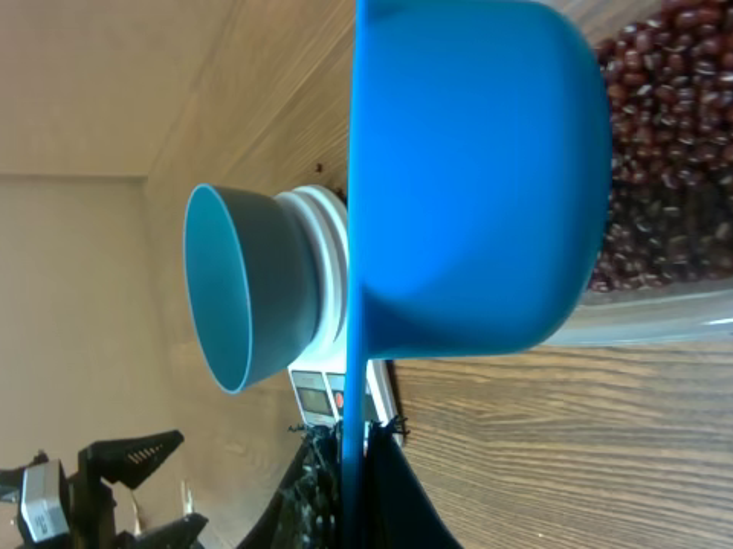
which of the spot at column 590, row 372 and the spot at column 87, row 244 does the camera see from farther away The spot at column 87, row 244
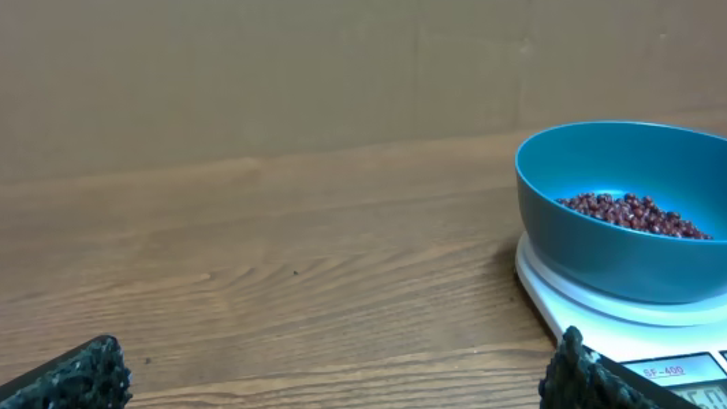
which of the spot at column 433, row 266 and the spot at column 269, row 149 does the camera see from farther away The spot at column 269, row 149
